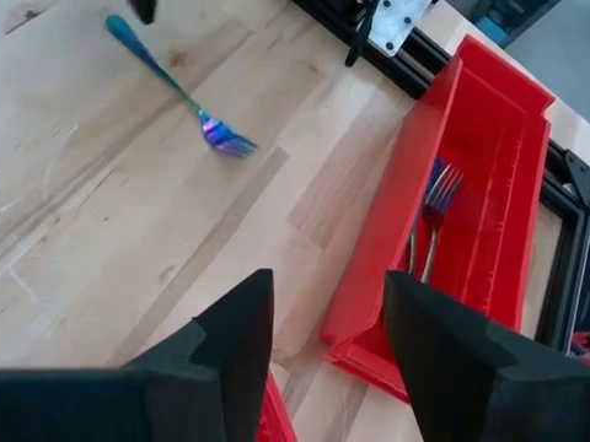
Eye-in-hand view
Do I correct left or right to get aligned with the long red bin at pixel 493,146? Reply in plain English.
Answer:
Right, I think.
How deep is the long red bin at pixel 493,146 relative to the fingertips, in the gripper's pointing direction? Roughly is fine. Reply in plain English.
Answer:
Something like 31 cm.
